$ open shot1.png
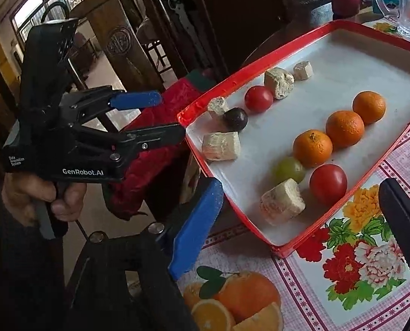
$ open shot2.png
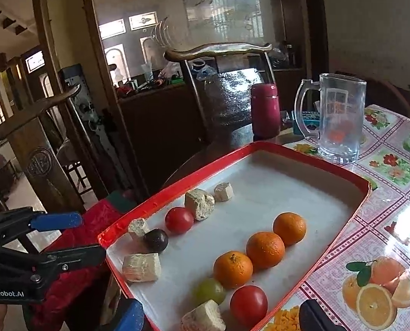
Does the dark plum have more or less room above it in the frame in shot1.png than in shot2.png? less
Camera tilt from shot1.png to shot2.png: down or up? up
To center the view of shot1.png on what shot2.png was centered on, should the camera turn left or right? right
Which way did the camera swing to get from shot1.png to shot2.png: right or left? right
